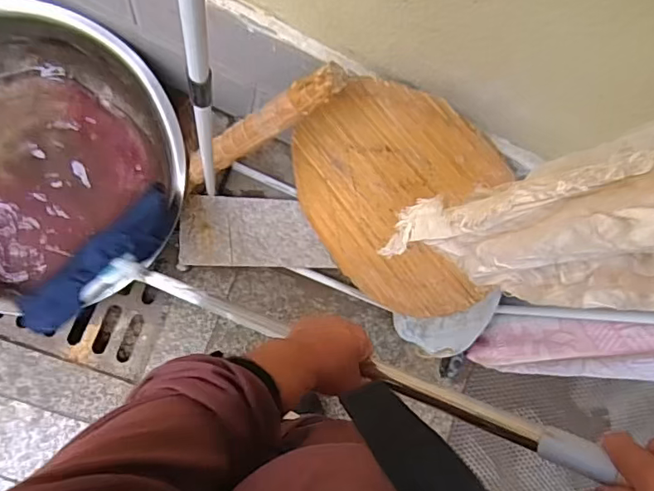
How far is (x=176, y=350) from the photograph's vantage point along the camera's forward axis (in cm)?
113.1

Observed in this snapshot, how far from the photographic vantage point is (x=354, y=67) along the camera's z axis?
0.87 meters

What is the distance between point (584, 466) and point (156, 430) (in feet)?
0.93

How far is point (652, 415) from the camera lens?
136.4cm

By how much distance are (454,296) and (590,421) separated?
0.66 meters

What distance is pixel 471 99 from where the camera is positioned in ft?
2.77

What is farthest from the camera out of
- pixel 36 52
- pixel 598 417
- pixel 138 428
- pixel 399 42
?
pixel 598 417

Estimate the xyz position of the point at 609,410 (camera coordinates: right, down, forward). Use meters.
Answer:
(0.749, 0.436, 1.329)

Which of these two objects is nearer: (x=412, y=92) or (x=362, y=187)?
(x=412, y=92)

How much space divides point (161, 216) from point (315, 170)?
306 mm

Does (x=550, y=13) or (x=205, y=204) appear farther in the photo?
(x=205, y=204)

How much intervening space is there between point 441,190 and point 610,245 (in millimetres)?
563

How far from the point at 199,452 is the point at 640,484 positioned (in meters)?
0.26

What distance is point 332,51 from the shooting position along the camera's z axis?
856 millimetres

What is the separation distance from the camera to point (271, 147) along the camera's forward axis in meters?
1.22

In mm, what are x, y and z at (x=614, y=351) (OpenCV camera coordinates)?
(472, 174, 833)

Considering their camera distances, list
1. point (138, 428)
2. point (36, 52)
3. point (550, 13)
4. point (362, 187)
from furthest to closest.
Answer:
point (36, 52), point (362, 187), point (550, 13), point (138, 428)

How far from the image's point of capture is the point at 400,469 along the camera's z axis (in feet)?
0.76

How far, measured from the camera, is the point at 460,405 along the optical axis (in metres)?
0.42

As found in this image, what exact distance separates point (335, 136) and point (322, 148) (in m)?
0.05

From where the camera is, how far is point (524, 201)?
1.157ft

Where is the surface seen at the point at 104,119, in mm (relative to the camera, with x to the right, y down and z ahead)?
(-461, -257, 1138)

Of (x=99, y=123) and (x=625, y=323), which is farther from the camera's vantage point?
(x=99, y=123)
